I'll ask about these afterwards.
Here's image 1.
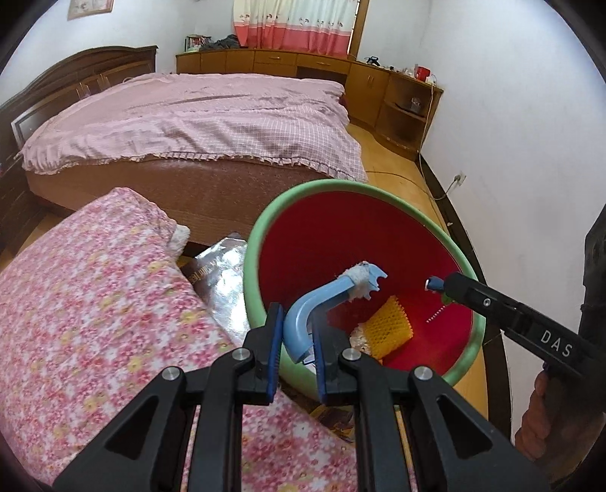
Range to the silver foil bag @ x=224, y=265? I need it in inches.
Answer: 18.3 in
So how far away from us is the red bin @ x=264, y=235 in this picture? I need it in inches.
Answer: 7.9 in
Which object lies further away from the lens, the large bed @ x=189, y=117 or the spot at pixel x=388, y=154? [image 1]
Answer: the spot at pixel x=388, y=154
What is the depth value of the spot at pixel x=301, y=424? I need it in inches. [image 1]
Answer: 4.8 in
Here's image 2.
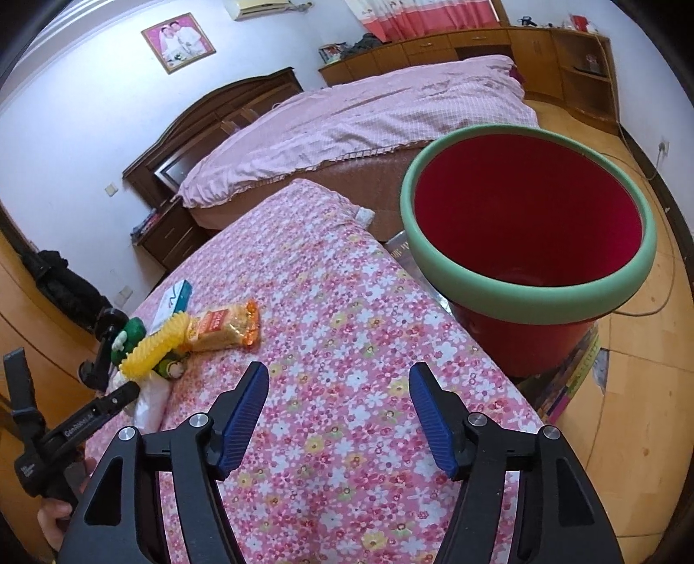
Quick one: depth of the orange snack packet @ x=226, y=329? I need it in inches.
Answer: 8.5 in
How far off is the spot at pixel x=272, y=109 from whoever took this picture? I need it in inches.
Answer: 75.4 in
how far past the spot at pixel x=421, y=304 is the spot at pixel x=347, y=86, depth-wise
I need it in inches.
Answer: 59.4 in
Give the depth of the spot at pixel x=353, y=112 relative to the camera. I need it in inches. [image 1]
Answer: 91.1 in
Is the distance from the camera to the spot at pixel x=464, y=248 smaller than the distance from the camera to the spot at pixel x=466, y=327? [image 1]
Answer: no
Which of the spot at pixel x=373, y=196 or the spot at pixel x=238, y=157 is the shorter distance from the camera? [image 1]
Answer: the spot at pixel x=373, y=196
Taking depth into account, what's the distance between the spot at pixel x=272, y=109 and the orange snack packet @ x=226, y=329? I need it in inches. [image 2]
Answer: 96.9 in
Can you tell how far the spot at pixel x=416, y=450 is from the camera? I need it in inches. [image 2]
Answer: 4.5 in
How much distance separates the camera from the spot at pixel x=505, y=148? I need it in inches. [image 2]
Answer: 9.2 in
